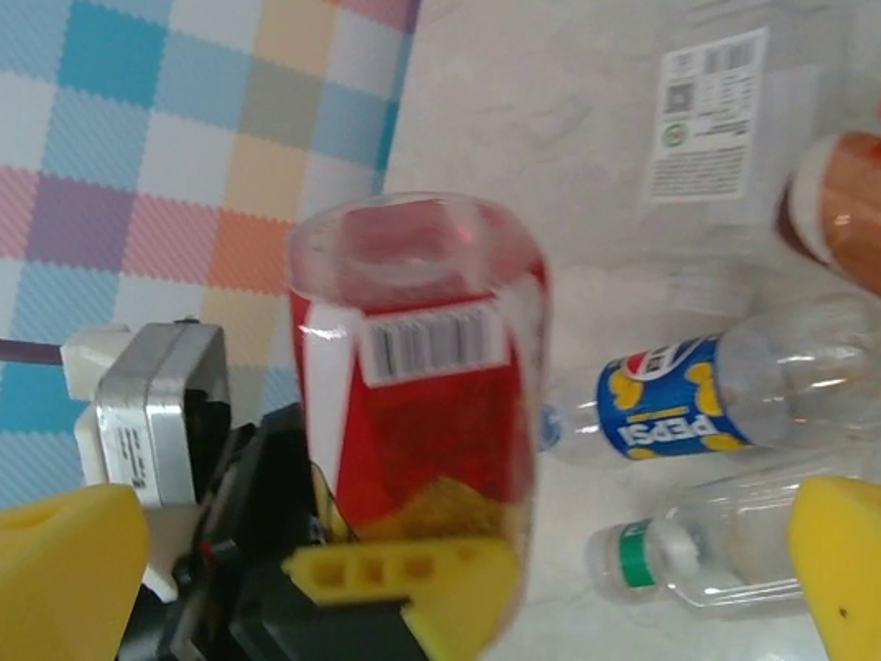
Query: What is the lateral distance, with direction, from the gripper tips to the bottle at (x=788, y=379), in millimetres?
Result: Something like 136 mm to the right.
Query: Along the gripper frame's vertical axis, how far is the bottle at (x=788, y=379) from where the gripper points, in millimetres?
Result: The gripper should go 85 mm down.
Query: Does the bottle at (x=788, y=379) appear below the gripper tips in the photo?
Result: No.
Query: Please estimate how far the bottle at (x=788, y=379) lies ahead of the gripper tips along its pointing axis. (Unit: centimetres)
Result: 15.2 cm from the fingertips.
